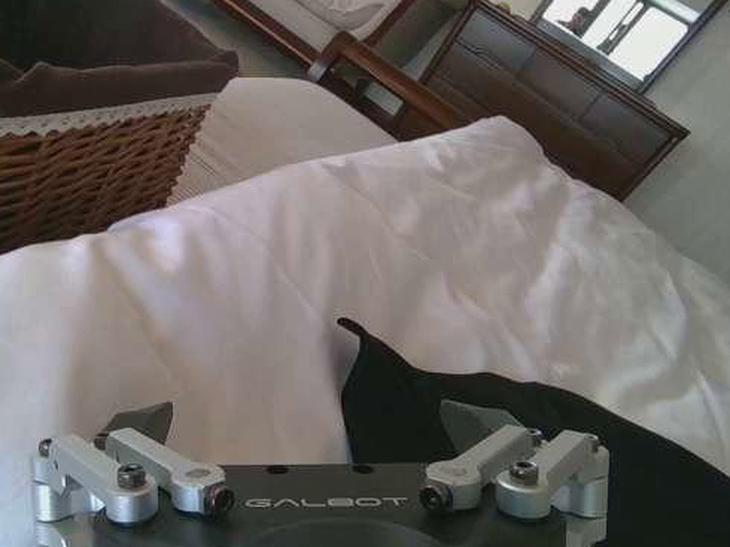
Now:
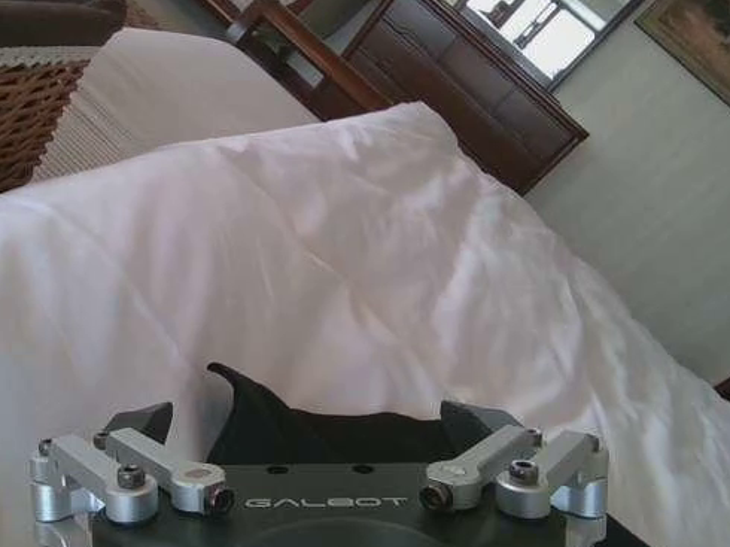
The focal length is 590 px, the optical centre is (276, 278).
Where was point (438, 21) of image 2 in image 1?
[515, 37]
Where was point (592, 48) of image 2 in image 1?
[684, 43]
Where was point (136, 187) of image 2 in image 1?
[267, 194]
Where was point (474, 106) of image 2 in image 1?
[560, 116]
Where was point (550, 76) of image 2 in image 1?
[640, 78]
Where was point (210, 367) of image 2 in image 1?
[341, 322]
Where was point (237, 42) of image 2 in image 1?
[318, 80]
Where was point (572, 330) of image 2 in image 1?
[676, 319]
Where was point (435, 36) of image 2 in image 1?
[513, 52]
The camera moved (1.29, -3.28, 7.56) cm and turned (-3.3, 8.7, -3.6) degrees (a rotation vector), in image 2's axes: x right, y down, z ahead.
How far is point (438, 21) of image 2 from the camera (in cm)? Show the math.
Match in image 1: (515, 37)
Lens distortion: small
Without the rotation = (515, 37) rotated by (3.3, -8.7, 3.6) degrees = (435, 22)
Disparity in x = 435 - 438 = -3 px, too small to triangulate
Depth: about 269.1 cm
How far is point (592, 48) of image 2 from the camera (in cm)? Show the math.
Match in image 1: (684, 43)
Lens distortion: small
Without the rotation = (684, 43) rotated by (3.3, -8.7, 3.6) degrees = (584, 47)
Disparity in x = 584 - 592 = -8 px, too small to triangulate
Depth: about 287.4 cm
